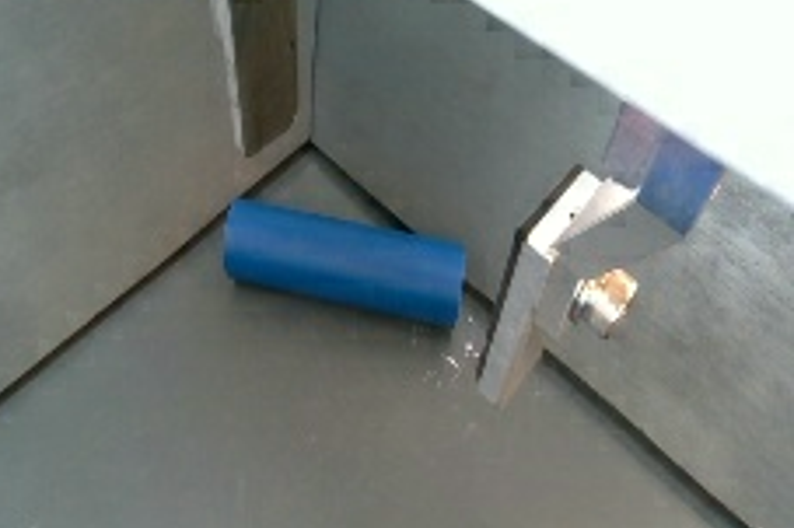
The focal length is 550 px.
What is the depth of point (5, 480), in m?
0.307
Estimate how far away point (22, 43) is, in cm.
32.1
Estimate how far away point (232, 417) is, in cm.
32.5
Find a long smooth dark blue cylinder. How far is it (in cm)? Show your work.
Position in the image: (334, 260)
Edges: (227, 238), (460, 286)
Apparent size = √((460 − 227)² + (286 − 238)²) = 238 px
Actual size ≈ 14.5 cm
Depth = focal length × actual size / apparent size = 550 × 14.5 / 238 = 33.5 cm
